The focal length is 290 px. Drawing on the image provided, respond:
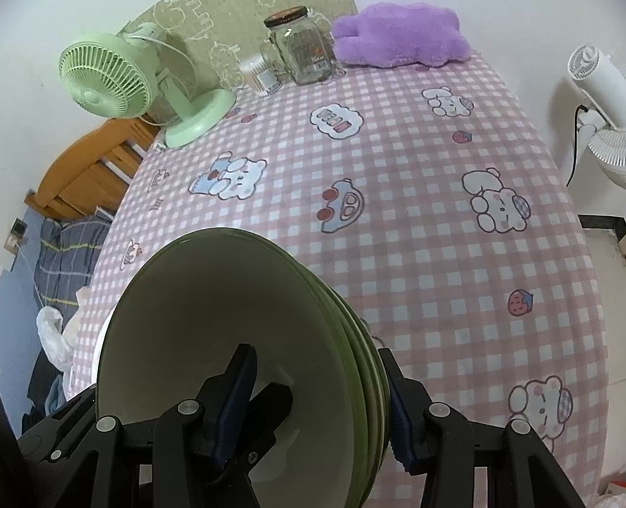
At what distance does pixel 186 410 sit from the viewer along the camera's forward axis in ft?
0.226

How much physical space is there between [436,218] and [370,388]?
21.5 centimetres

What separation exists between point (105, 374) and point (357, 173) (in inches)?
11.39

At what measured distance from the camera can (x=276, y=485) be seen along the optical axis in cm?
10.2

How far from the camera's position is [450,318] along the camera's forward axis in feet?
0.667

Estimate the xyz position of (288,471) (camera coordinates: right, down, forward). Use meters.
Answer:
(-0.012, 0.101, 0.106)

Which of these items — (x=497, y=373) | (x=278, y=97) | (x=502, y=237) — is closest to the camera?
(x=497, y=373)

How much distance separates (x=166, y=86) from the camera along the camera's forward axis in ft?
1.400

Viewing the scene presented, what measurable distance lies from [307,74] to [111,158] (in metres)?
0.681

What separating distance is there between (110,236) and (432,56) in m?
0.645

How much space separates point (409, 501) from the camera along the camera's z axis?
14.4cm

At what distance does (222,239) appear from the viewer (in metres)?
0.094

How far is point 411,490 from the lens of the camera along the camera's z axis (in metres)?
0.149

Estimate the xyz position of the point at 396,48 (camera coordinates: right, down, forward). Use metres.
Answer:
(0.132, -0.335, 0.359)

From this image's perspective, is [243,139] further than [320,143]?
Yes

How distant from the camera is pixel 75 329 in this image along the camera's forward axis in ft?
2.378

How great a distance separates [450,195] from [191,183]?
0.364 metres

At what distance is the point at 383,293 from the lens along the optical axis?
232mm

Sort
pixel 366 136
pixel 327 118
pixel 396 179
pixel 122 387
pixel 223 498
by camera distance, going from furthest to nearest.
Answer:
pixel 327 118 → pixel 366 136 → pixel 396 179 → pixel 122 387 → pixel 223 498

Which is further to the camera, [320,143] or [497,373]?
[320,143]

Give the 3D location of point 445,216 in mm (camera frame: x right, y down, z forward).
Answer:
(123, -37, 246)

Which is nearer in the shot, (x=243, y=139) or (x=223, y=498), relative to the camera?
(x=223, y=498)

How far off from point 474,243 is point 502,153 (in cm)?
13.0
